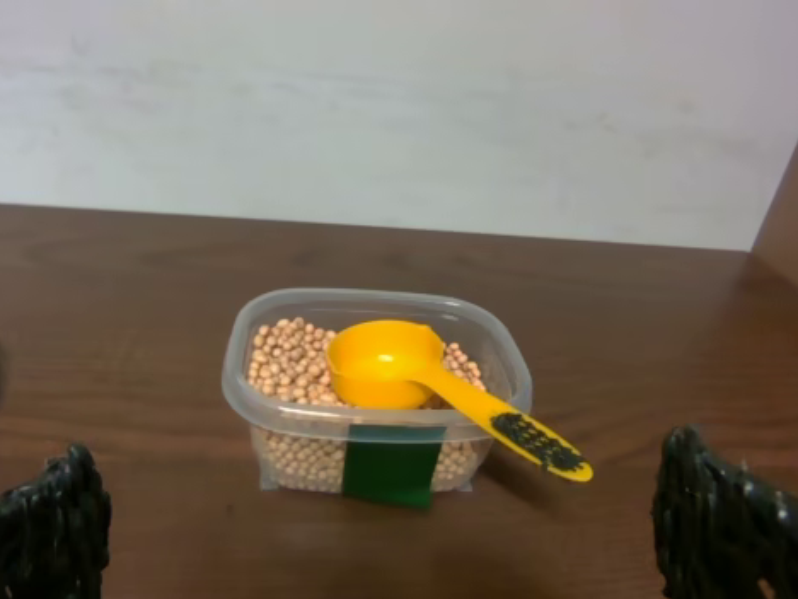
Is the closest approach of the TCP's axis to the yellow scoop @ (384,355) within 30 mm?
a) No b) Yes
a)
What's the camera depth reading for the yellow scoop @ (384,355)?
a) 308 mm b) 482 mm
a)
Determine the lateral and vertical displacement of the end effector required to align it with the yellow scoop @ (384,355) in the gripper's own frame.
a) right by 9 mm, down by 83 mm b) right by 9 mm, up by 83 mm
a)
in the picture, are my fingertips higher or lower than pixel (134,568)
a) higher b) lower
a)
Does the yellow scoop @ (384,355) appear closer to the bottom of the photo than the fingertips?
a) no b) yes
a)
